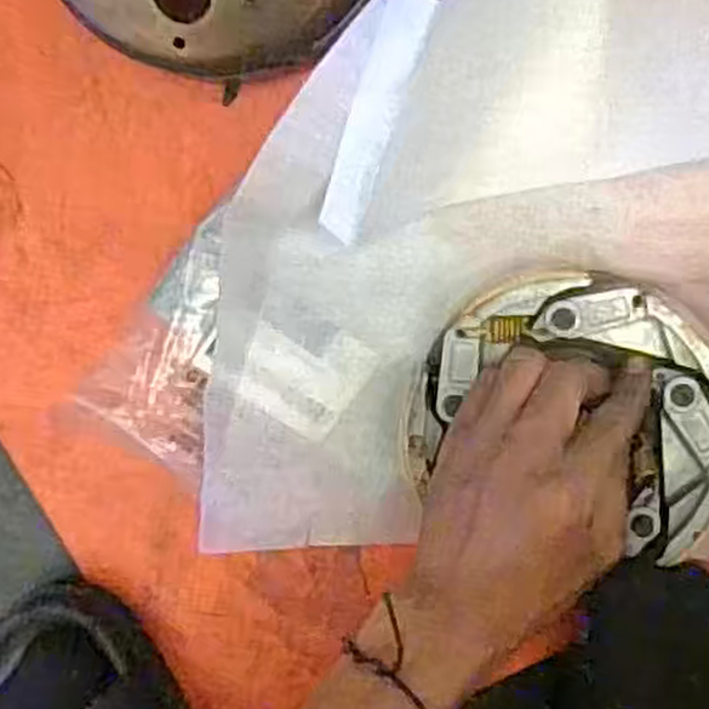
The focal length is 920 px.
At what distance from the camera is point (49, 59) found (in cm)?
42.3

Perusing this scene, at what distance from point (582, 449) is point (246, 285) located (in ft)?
0.52

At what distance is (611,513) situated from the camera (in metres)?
0.36

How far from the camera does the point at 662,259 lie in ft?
1.30

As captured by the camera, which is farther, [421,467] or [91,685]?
[91,685]

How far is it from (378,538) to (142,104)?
0.743 feet

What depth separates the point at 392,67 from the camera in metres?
0.30

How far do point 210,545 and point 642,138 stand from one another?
0.26 metres

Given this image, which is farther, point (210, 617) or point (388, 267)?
point (210, 617)

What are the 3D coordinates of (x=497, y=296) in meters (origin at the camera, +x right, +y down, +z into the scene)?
(0.061, -0.025, 0.382)

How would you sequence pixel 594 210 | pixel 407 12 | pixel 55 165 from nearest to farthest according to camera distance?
pixel 407 12, pixel 594 210, pixel 55 165

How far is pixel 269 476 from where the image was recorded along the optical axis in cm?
42.1

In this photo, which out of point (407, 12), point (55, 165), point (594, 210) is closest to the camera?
point (407, 12)

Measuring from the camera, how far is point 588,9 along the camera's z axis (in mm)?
366

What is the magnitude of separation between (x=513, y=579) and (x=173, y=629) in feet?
0.65

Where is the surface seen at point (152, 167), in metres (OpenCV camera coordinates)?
(-0.092, -0.087, 0.431)

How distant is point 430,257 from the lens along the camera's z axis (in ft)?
1.35

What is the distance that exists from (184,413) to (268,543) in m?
0.07

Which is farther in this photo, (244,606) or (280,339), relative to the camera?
(244,606)

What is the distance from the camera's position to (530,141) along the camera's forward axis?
0.39 metres

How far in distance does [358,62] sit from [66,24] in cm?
17.6

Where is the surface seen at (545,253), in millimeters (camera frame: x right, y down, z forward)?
(87, -45, 405)

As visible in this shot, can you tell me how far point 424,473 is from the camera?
15.58 inches
